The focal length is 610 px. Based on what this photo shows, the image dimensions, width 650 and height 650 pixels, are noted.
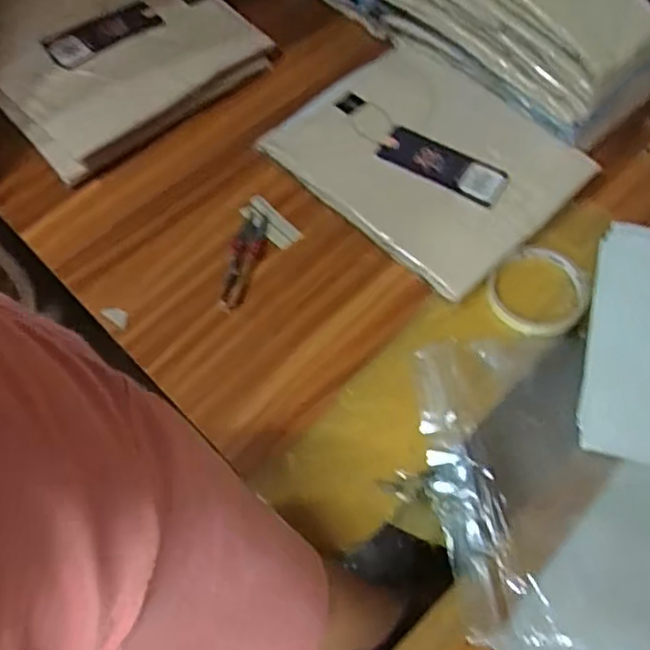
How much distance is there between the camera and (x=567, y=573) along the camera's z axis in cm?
42.3

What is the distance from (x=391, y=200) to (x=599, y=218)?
199 mm

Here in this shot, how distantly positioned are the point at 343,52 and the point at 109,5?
0.267m

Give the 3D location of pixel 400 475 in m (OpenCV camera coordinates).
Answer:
(0.057, 0.114, 0.465)

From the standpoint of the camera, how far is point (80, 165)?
0.589 m

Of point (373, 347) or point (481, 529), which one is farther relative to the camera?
point (373, 347)

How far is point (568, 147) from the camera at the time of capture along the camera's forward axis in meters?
0.576

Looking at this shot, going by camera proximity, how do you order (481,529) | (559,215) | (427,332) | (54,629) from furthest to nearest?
(559,215), (427,332), (481,529), (54,629)

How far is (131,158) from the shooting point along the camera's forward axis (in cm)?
61.6

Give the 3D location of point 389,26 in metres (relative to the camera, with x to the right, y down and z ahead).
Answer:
(0.072, -0.331, 0.682)

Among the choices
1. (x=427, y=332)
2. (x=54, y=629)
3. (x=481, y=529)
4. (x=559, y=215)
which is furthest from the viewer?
(x=559, y=215)

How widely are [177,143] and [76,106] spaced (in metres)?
0.100

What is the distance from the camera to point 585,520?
1.446ft

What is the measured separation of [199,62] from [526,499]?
514mm

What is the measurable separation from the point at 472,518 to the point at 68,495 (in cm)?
35.4

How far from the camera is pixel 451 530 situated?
17.33 inches

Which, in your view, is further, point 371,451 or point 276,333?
point 276,333

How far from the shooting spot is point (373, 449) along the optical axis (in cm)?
47.5

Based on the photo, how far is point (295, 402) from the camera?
0.497 metres

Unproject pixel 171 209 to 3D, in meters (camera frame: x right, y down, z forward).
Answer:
(-0.148, -0.111, 0.594)

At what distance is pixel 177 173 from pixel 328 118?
16.2cm

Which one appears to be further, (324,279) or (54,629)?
(324,279)

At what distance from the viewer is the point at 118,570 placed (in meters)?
0.165
